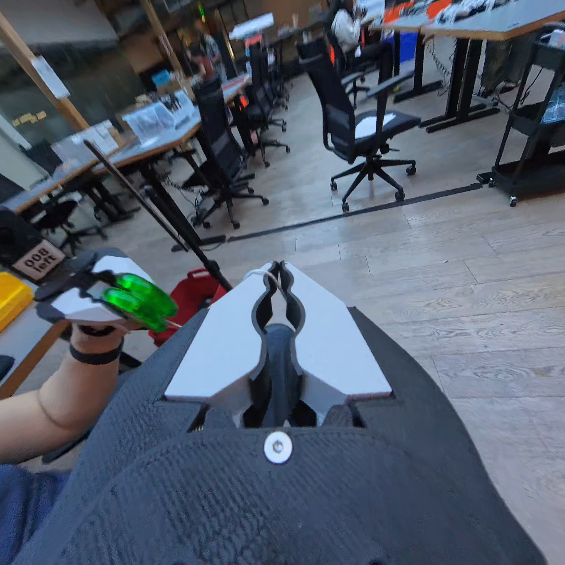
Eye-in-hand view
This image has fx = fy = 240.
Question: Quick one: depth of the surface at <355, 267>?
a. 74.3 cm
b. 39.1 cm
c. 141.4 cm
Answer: c

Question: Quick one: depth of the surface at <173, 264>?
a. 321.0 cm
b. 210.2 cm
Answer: b

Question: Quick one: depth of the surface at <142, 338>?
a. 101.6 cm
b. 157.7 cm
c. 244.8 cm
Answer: b

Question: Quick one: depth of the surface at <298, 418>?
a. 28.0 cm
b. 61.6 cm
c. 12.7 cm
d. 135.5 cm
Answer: b

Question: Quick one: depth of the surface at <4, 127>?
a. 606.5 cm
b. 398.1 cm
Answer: b

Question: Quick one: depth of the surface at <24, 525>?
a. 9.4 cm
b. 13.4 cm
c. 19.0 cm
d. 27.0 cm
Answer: d

